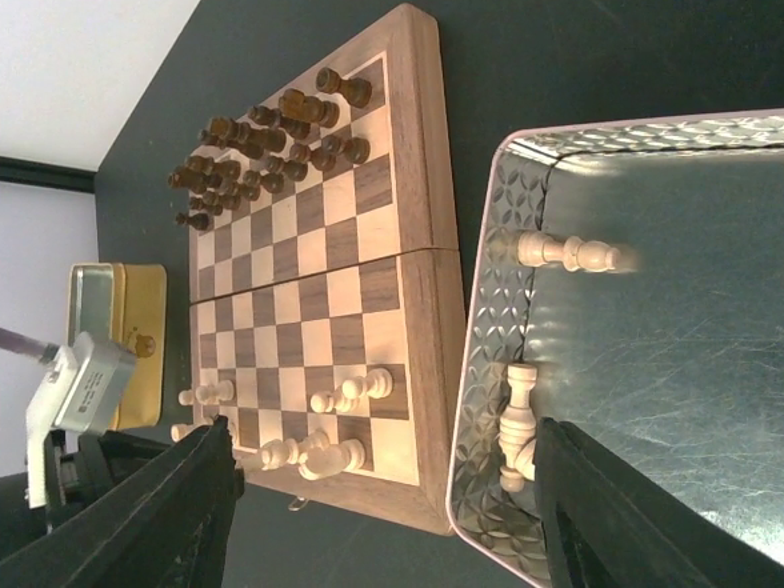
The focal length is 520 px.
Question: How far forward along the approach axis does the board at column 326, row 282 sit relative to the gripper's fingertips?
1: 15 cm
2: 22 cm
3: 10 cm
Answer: 2

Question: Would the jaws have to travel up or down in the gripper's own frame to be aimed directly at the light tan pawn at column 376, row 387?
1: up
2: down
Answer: 2

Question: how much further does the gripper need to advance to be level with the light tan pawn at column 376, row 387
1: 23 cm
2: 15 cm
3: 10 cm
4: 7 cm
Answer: 2

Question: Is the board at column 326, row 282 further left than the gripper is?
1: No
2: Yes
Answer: 2

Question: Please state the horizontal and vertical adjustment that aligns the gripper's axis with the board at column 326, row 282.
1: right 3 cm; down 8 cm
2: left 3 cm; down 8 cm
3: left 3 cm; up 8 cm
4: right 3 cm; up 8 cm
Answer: 2

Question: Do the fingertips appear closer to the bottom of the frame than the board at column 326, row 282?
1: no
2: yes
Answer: 2

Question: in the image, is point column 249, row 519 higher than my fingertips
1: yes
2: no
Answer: 2

